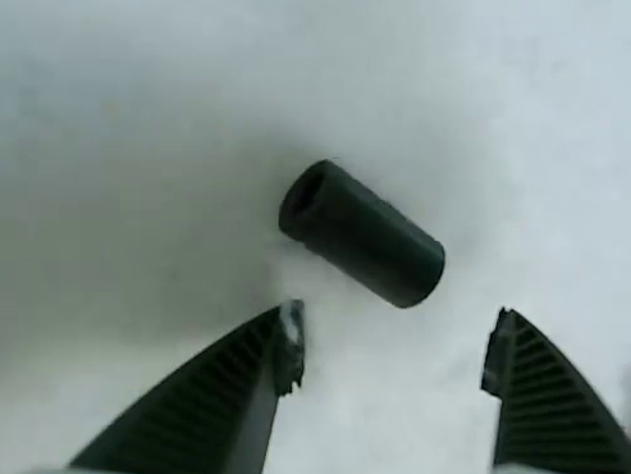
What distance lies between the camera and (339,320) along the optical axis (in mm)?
140

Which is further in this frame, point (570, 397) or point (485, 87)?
point (485, 87)

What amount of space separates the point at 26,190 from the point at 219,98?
41 mm

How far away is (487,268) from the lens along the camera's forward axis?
15.8 centimetres

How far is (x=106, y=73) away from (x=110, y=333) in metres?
0.05

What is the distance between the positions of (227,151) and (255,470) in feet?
0.21

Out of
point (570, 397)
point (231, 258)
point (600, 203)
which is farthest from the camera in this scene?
point (600, 203)

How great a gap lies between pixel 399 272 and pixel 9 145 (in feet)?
0.27

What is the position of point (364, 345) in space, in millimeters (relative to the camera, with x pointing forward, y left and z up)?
(144, -12, -27)

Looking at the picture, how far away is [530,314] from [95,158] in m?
0.12

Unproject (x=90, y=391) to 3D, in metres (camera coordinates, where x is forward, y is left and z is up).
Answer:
(0.118, 0.045, -0.031)

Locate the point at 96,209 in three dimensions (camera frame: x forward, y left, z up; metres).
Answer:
(0.114, 0.043, 0.005)

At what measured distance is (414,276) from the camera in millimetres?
131

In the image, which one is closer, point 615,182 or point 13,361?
point 13,361

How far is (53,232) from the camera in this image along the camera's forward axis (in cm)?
11.2

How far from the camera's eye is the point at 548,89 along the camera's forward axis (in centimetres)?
16.0

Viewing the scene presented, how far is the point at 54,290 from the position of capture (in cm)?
11.3

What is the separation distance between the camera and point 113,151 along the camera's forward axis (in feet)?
0.38

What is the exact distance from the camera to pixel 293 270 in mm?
134

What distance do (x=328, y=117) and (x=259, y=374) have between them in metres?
0.06

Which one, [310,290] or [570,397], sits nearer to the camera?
[570,397]

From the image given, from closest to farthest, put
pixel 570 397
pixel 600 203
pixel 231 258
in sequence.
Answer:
pixel 570 397 < pixel 231 258 < pixel 600 203

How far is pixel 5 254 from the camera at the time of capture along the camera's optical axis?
0.357 ft
